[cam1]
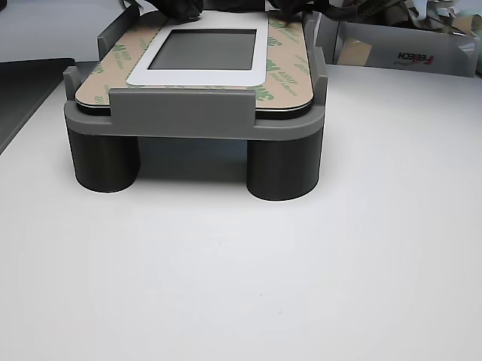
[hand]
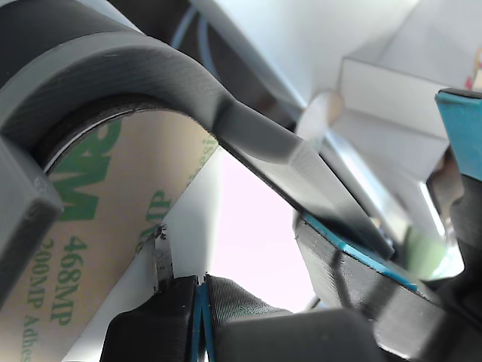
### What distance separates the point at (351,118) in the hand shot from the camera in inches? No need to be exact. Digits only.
12

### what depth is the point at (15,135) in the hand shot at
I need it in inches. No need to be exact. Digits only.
3

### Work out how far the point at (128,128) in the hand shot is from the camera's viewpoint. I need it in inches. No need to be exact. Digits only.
4

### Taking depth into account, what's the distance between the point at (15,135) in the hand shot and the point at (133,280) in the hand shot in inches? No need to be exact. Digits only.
2

